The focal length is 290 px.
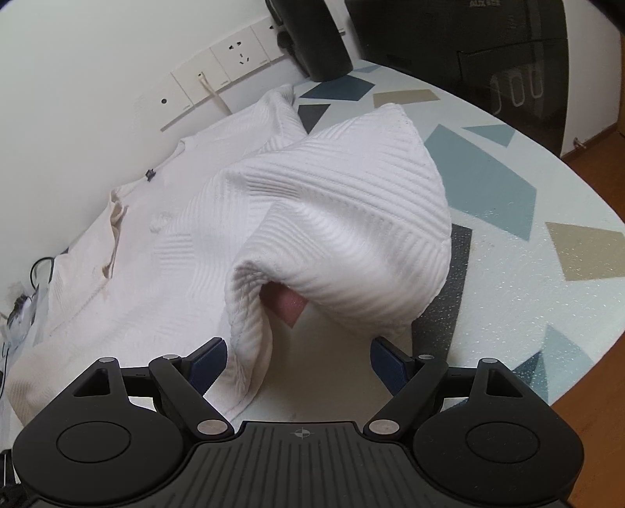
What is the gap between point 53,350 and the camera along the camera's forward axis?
0.342 meters

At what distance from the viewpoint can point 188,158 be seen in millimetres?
462

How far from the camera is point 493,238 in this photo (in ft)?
0.585

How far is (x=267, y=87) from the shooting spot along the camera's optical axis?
509mm

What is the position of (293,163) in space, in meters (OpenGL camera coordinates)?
(-0.003, 0.072, -0.186)

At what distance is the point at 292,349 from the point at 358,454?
0.507ft

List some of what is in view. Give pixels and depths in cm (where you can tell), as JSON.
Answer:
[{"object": "plain white wall", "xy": [78, 78]}, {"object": "black cabinet", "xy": [488, 50]}, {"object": "floor", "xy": [593, 430]}, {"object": "pale round table", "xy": [508, 281], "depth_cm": 15.8}, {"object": "white garment", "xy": [320, 203], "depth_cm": 17.7}]

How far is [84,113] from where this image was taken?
0.421m

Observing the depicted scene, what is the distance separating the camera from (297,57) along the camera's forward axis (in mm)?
464

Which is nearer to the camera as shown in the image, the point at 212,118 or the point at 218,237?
the point at 218,237

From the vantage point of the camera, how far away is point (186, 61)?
16.71 inches

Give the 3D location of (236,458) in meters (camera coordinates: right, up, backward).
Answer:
(-0.012, -0.037, -0.048)

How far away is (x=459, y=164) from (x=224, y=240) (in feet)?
0.725

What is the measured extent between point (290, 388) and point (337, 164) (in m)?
0.148

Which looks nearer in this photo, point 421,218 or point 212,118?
point 421,218

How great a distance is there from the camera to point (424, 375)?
0.082 metres

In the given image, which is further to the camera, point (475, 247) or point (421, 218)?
point (475, 247)

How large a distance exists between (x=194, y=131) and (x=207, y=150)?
0.142 meters
